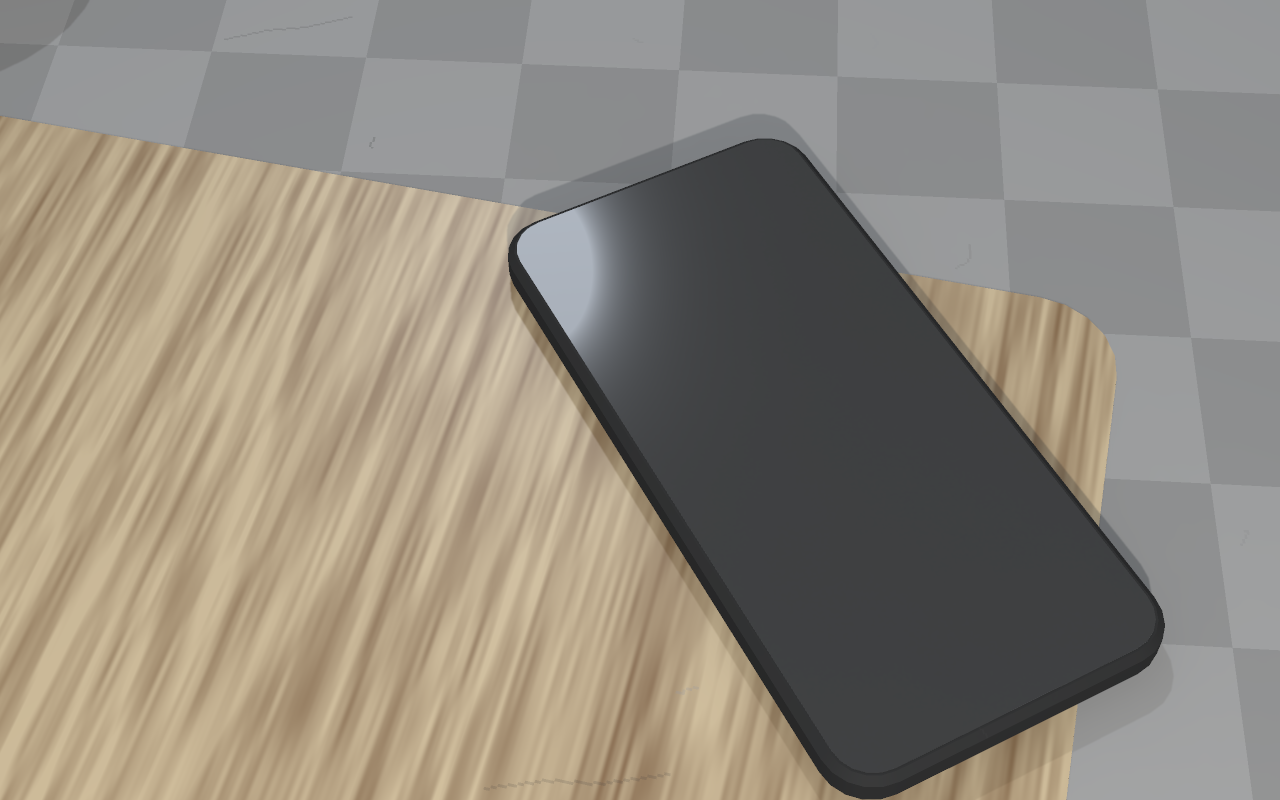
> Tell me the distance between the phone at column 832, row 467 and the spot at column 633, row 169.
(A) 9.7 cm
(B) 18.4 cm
(A)
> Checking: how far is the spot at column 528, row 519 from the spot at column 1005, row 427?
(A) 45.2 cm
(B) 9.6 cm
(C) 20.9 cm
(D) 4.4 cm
(B)
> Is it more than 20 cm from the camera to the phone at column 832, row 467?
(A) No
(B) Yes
(B)
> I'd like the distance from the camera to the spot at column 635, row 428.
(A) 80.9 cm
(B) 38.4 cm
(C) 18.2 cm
(B)
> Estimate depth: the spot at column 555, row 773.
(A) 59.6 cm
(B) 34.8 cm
(B)
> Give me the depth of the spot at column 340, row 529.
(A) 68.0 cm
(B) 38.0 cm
(B)
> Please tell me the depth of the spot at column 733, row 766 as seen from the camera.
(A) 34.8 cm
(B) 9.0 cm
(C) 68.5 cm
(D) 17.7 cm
(A)
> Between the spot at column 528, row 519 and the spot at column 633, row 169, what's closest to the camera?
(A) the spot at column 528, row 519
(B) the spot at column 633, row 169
(A)
